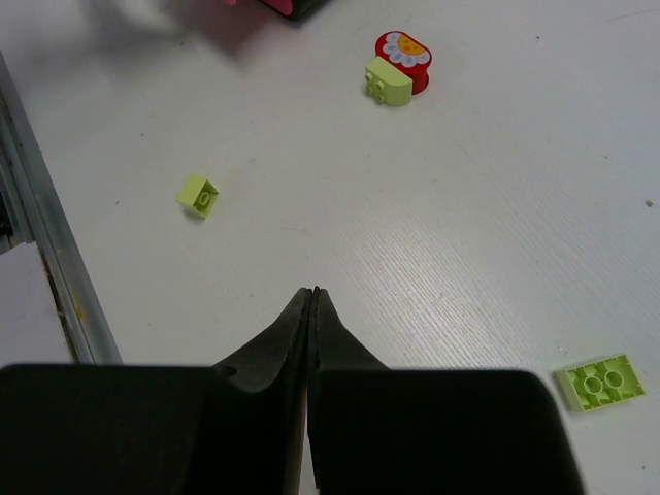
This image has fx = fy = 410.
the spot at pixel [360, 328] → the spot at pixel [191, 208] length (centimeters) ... 19.9
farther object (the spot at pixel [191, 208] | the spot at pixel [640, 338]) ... spot at pixel [191, 208]
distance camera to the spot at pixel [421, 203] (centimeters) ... 38.5
